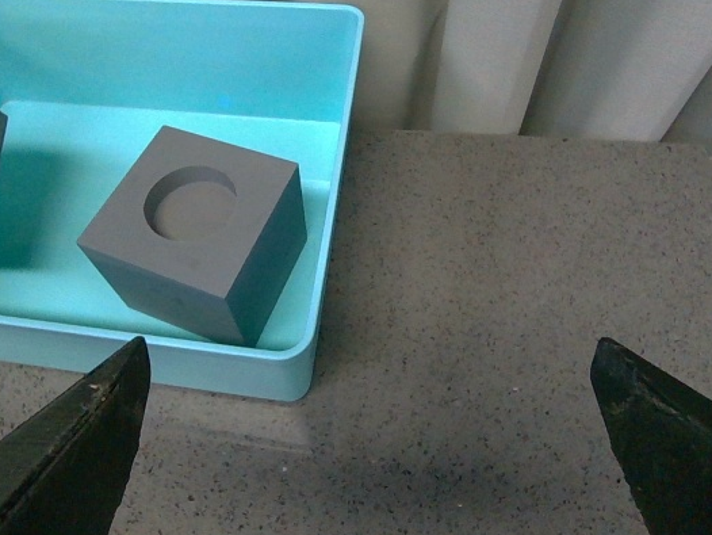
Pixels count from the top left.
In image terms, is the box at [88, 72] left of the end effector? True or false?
True
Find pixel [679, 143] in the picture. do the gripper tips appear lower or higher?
Lower
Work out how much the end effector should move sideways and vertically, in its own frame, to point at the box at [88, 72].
Left 18.7 cm / down 3.2 cm
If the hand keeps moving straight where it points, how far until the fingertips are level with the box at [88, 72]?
34.8 cm
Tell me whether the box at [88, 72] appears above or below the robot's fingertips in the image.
Above
